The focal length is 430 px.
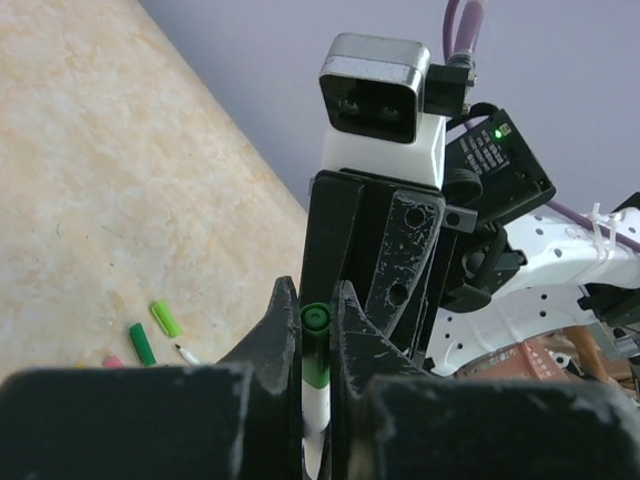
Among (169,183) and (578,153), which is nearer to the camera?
(169,183)

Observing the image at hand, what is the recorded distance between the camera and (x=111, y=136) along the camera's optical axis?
51.3 cm

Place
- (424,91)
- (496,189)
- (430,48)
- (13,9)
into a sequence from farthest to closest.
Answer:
(430,48) → (13,9) → (496,189) → (424,91)

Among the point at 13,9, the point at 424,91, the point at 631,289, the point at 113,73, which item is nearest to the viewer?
the point at 424,91

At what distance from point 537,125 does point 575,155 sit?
84 mm

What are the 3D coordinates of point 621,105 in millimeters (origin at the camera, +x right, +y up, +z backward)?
(471, 209, -668)

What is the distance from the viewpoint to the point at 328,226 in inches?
7.56

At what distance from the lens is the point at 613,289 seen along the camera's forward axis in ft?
1.447

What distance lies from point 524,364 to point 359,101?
86.8 centimetres

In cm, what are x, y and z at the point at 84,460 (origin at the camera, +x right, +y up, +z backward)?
(-1.7, -1.6, -3.1)

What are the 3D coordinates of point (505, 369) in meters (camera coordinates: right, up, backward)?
(0.386, -0.271, -0.905)

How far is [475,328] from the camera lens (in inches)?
20.45

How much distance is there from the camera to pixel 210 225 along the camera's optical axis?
578mm

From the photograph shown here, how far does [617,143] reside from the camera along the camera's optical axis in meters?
0.695

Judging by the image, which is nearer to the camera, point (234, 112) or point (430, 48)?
point (430, 48)

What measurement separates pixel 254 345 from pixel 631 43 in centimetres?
78.0

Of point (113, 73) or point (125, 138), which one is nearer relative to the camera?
point (125, 138)

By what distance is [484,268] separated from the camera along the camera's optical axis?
0.993ft

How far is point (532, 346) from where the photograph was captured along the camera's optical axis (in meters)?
0.953

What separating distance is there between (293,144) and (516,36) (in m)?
0.407

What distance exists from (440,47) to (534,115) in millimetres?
190

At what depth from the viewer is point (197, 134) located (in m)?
0.657

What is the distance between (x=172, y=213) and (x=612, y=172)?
0.701 meters
